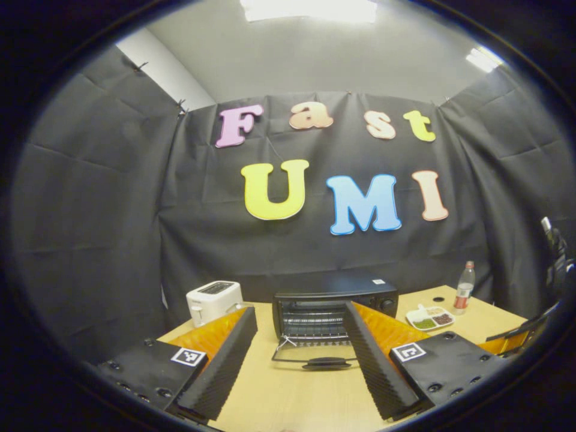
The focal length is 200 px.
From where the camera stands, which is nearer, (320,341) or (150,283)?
(320,341)

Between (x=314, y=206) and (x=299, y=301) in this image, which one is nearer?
(x=299, y=301)

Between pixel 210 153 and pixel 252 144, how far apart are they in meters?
0.274

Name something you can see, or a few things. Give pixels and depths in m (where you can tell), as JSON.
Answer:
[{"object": "white toaster", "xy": [213, 302], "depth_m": 0.530}, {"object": "electric oven", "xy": [336, 305]}]

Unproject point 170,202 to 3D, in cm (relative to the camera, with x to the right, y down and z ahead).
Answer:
(-67.2, -9.1, 95.2)

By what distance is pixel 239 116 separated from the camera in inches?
44.43

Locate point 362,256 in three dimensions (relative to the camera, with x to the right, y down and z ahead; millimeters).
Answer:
(356, 219, 847)

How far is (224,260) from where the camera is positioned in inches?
36.06

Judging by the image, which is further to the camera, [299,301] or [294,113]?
[294,113]

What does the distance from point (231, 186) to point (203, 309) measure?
0.704 m

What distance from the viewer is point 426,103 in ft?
3.234

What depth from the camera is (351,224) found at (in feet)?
2.893

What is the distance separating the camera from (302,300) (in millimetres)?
474

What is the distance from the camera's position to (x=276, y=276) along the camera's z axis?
34.89 inches

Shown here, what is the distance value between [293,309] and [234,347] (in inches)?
25.44

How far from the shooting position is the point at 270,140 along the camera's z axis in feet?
3.432

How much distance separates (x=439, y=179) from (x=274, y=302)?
1.119 m

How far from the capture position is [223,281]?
29.91 inches
